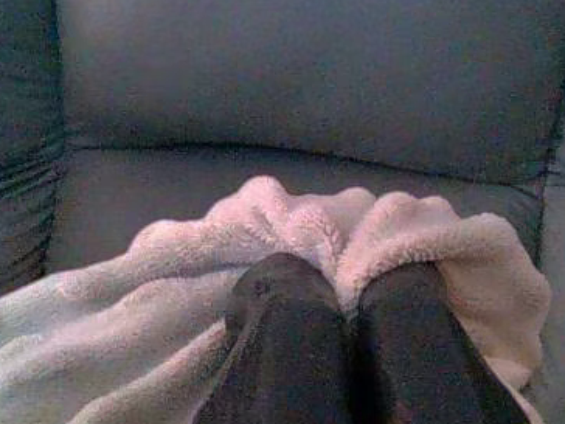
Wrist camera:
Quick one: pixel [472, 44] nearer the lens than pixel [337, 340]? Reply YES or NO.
NO.
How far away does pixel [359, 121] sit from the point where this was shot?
59.3 centimetres.
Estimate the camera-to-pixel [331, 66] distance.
57.4 centimetres.
